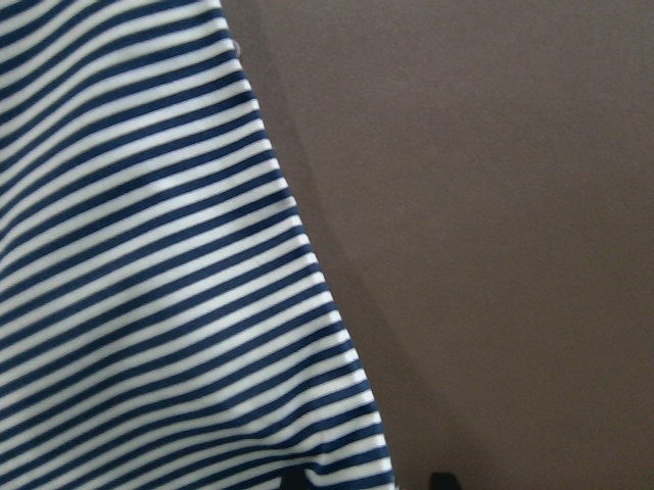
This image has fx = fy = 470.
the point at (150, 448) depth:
140 mm
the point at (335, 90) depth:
147 mm
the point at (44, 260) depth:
134 mm
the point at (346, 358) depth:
135 mm
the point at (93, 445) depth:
139 mm
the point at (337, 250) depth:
150 mm
